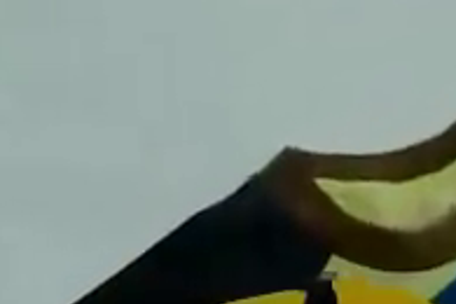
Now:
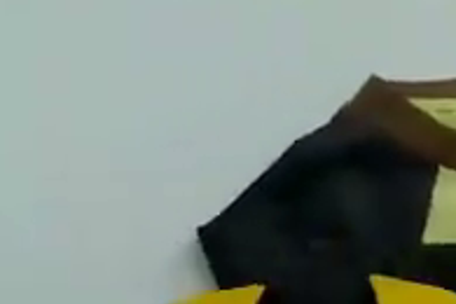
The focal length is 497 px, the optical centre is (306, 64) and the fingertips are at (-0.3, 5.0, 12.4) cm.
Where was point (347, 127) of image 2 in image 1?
[249, 202]
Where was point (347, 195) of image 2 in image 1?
[237, 275]
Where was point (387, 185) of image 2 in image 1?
[276, 270]
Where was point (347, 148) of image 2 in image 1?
[244, 226]
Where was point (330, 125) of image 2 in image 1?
[235, 197]
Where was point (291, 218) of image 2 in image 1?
[179, 293]
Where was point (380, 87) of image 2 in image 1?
[292, 159]
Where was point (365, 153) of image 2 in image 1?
[261, 233]
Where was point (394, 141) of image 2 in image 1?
[291, 223]
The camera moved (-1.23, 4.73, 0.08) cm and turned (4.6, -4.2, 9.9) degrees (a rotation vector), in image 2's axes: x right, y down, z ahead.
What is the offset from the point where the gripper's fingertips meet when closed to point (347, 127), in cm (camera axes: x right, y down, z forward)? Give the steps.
Same point in image 1: (249, 202)
Lens distortion: small
With the camera's turn undone = (249, 202) rotated by (-4.6, 4.2, -9.9) degrees = (313, 250)
Parallax in y = 250 - 127 = 123 px
Pixels from centre = 250 - 64 = 186 px
Depth = (focal length · move down - pixels from centre · move ahead) / parallax = (497 · 4.73 - 186 · 0.08) / 123 = (2350.81 - 14.88) / 123 = 2335.93 / 123 = 19.0 cm
Right of the camera = (x - centre x) · depth / focal length = (347 - 306) · 19.0 / 497 = 1.6 cm
Down from the camera = (y - centre y) · depth / focal length = (127 - 64) · 19.0 / 497 = 2.4 cm
From the fingertips = (right, down, depth) - fingertips = (1.6, 2.4, 19.0) - (-0.3, 5.0, 12.4) = (1.9, -2.6, 6.6) cm
Between the fingers? no
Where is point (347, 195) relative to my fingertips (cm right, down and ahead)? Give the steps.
Same point in image 1: (237, 275)
Lens distortion: too large to triangulate
Depth ≈ 16.2 cm
Right of the camera = (x - centre x) · depth / focal length = (347 - 306) · 16.2 / 497 = 1.3 cm
Down from the camera = (y - centre y) · depth / focal length = (195 - 64) · 16.2 / 497 = 4.3 cm
From the fingertips = (right, down, depth) - fingertips = (1.3, 4.3, 16.2) - (-0.3, 5.0, 12.4) = (1.6, -0.7, 3.8) cm
Between the fingers? no
